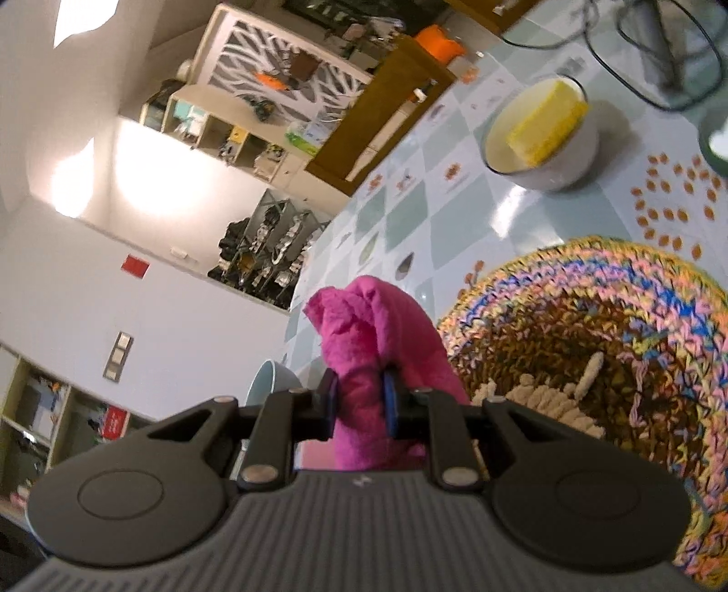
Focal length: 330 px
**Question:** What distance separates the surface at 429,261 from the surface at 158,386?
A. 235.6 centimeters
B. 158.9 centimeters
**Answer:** B

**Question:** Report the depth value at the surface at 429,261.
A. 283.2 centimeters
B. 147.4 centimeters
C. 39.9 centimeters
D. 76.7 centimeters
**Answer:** C

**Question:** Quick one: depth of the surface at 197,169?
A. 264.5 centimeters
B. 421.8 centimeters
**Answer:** A

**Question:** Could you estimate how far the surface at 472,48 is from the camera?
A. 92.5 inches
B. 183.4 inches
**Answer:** A

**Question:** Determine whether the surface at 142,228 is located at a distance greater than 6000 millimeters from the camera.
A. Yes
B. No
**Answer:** B

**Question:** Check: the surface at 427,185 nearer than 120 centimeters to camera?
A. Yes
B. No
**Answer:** A

